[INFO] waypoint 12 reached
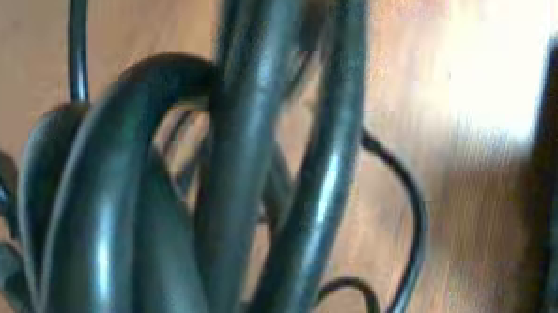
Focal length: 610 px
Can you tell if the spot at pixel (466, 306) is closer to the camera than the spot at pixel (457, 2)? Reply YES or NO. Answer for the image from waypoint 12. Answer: YES
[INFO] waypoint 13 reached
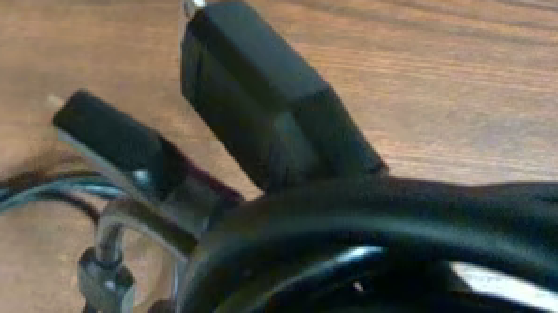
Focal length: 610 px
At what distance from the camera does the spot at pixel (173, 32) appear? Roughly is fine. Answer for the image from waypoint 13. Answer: Somewhere near 30 cm.
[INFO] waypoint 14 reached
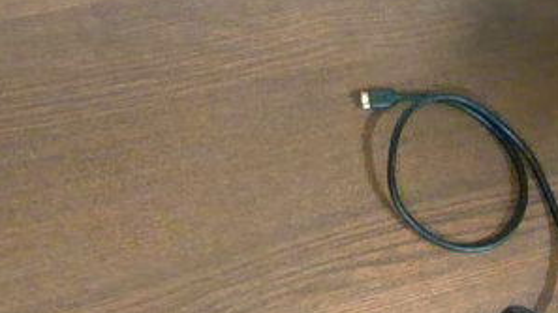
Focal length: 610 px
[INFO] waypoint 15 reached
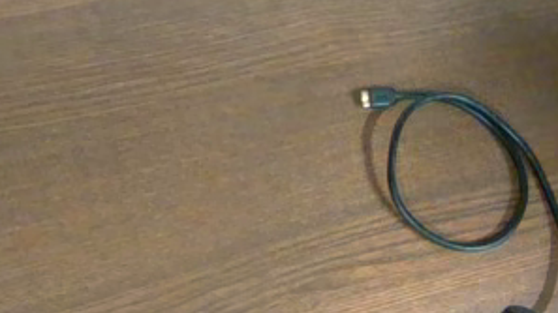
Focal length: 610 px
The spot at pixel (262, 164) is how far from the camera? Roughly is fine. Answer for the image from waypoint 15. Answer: It's 46 cm away.
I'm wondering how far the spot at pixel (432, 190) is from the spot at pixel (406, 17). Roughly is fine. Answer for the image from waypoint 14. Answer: I get 16 cm.
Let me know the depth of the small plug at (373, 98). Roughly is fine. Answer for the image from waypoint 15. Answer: Roughly 49 cm.
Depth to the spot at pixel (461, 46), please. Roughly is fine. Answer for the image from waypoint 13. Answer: I'd say 33 cm.
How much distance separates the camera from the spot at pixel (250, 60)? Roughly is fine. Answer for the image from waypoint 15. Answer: Around 49 cm.
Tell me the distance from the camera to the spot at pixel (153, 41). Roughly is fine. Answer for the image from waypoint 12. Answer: Roughly 54 cm from the viewpoint.
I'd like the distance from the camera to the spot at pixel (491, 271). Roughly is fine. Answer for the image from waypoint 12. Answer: It's 44 cm away.
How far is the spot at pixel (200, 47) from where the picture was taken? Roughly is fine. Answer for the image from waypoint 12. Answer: 54 cm.
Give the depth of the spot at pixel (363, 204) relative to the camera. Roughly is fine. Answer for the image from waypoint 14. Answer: Depth: 46 cm.
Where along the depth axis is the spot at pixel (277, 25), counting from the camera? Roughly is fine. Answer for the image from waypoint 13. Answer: Approximately 31 cm.
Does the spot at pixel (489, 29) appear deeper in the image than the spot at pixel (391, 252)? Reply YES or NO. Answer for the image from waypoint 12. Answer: YES
